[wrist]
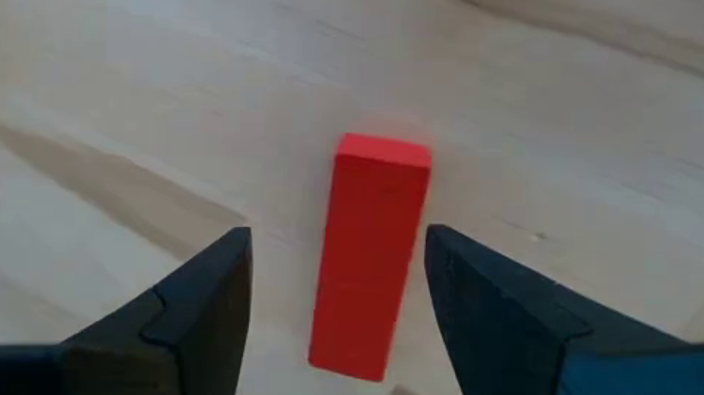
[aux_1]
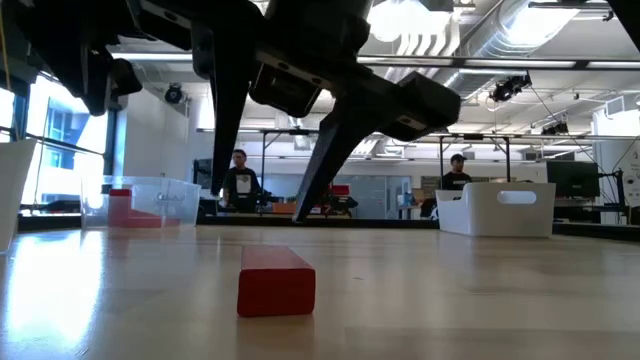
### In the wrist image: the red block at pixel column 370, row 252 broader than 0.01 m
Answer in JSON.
{"answer": true}

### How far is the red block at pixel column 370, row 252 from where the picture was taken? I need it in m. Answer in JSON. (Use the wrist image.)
{"answer_m": 0.131}

